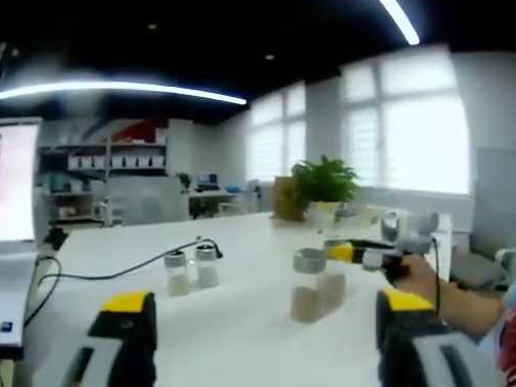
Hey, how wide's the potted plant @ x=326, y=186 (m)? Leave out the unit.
0.32
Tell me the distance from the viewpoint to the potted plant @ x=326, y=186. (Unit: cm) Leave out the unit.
105
